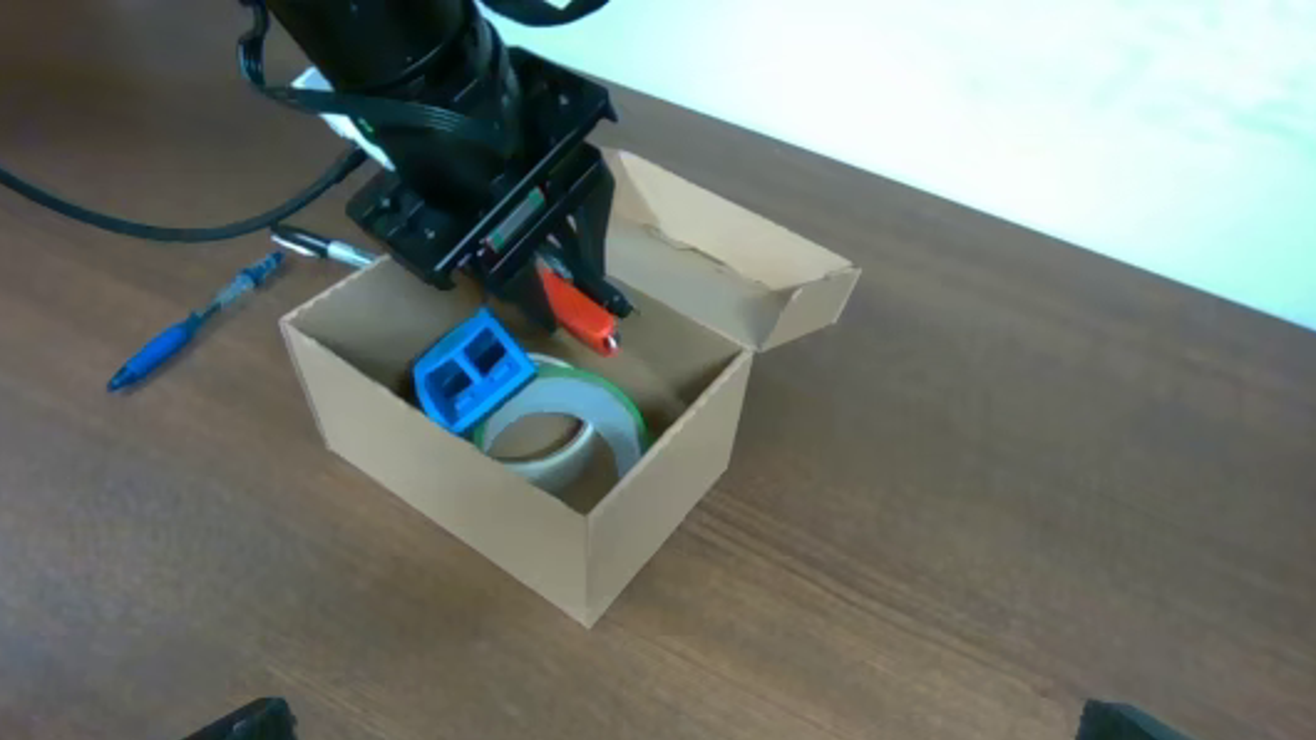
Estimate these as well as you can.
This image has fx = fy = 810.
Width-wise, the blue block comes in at 5.4 cm.
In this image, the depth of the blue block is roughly 39.8 cm.
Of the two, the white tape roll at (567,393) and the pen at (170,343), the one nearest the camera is the white tape roll.
